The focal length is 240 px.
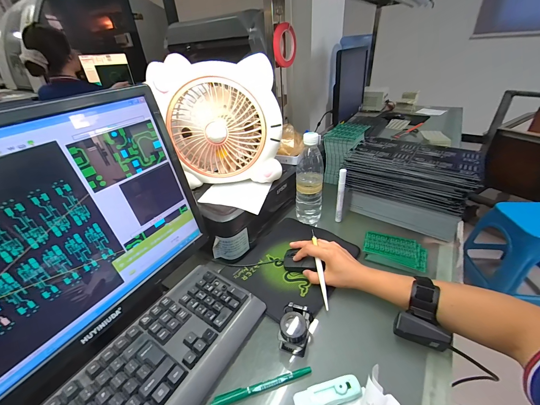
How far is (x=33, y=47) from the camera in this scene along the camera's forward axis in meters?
1.18

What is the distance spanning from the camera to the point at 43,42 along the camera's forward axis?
1206 millimetres

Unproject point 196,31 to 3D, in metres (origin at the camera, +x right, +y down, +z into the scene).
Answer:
(-0.599, -1.402, 1.998)

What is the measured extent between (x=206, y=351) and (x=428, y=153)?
589 mm

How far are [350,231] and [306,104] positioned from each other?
135.5 cm

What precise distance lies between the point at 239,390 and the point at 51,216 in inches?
12.78

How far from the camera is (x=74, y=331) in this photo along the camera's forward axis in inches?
12.66

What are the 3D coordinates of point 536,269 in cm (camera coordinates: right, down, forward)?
(120.4, 30.1, 110.0)

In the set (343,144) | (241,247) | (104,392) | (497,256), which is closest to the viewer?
(104,392)

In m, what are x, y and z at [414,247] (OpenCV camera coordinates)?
(0.299, 0.092, 0.504)

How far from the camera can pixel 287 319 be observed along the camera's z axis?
1.174ft

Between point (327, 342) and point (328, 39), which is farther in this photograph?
point (328, 39)

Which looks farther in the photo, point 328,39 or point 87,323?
point 328,39

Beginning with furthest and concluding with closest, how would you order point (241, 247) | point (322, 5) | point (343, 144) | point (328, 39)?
point (328, 39)
point (322, 5)
point (343, 144)
point (241, 247)

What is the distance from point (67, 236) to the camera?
0.30 metres

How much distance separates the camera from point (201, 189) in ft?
1.82

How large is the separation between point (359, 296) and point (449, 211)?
0.902 feet

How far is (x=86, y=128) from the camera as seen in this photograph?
308 millimetres

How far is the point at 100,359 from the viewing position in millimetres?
337

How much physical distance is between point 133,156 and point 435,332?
0.51 m

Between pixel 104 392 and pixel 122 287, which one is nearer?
pixel 104 392

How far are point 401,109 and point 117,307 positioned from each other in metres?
1.64

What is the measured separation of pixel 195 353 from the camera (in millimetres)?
349
